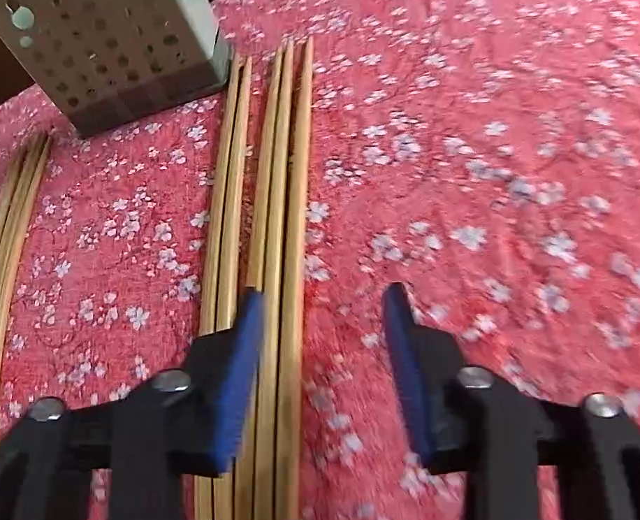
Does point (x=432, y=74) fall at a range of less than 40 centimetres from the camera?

yes

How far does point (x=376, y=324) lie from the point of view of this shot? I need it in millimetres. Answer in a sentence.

The depth of point (x=376, y=324) is 152 millimetres.

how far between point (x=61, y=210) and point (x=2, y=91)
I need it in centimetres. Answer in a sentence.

The distance from point (x=61, y=210) to point (x=2, y=91) is 155.6 centimetres.

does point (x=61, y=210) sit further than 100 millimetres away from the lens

yes

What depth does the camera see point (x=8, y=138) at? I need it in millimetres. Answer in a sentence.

Seen from the camera, point (x=8, y=138) lies at a depth of 319 millimetres.

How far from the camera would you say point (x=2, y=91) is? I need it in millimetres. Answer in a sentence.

Looking through the camera, point (x=2, y=91) is about 1225 millimetres away.

